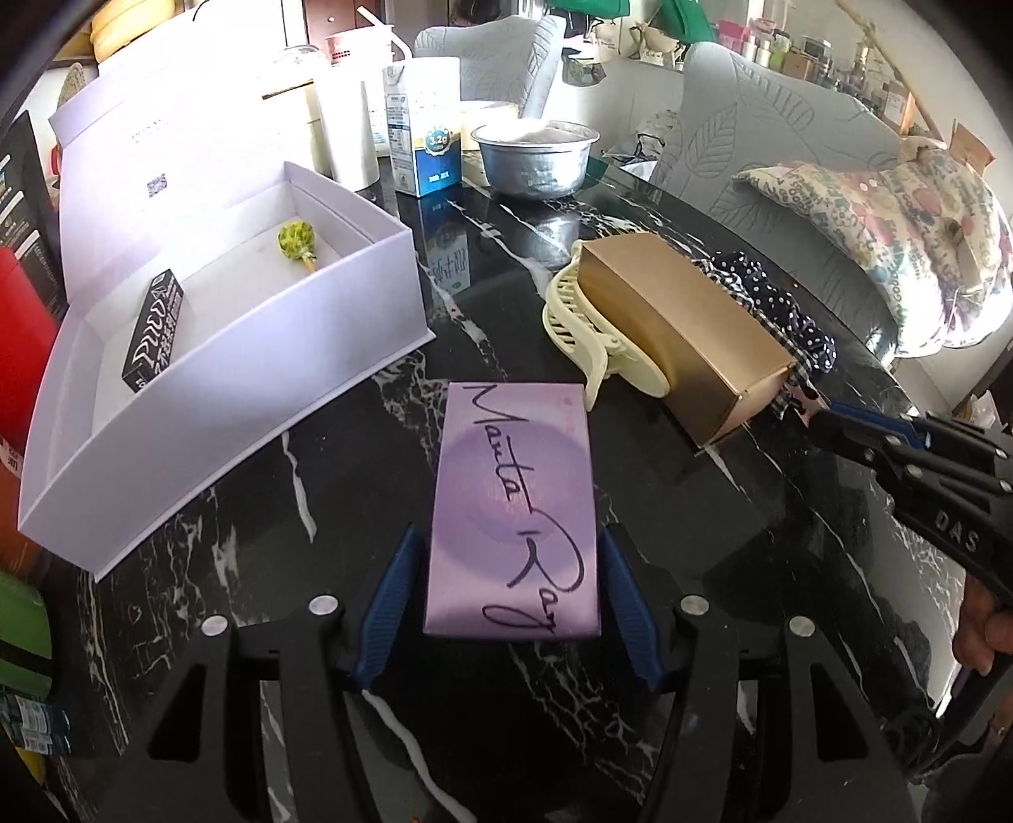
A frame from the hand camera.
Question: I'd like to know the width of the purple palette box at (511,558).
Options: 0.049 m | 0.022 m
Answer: 0.049 m

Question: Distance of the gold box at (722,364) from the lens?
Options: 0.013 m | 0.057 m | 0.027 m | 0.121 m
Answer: 0.121 m

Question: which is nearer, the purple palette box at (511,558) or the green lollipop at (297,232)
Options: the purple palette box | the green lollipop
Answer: the purple palette box

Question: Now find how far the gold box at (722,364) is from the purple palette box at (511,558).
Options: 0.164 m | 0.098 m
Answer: 0.098 m

